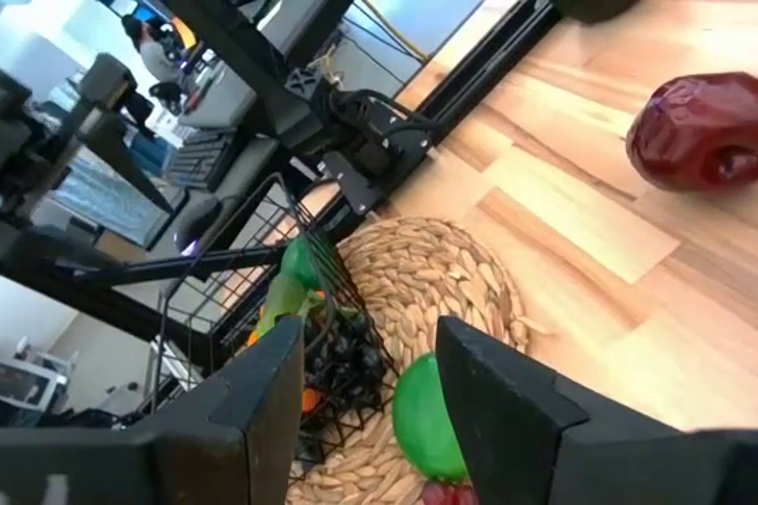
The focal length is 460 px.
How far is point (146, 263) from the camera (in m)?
0.568
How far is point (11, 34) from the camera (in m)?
4.378
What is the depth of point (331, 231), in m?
0.602
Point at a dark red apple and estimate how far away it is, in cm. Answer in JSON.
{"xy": [706, 132], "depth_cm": 26.3}
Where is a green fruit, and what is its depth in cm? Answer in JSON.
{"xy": [422, 422], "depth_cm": 29.0}
